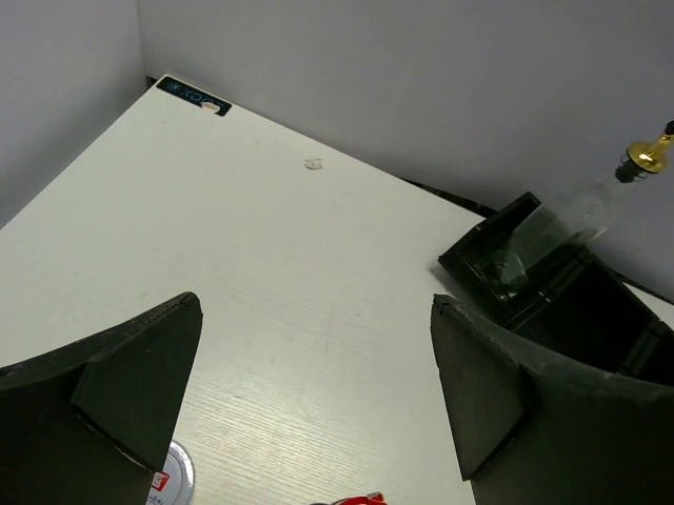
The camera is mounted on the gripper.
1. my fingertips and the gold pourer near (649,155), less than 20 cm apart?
no
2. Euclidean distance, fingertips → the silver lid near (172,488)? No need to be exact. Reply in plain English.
The silver lid near (172,488) sits 22 cm from the gripper's fingertips.
